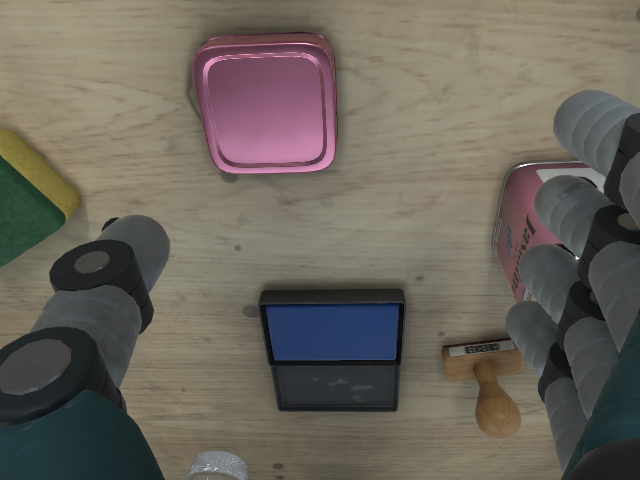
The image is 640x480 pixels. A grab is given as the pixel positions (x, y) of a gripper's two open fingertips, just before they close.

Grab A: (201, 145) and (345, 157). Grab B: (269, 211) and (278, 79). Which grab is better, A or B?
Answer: A

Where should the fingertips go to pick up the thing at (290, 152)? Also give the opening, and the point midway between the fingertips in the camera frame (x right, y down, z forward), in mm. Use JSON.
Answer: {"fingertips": [[194, 106], [347, 103]], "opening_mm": 90, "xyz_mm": [-29, -78, 284]}

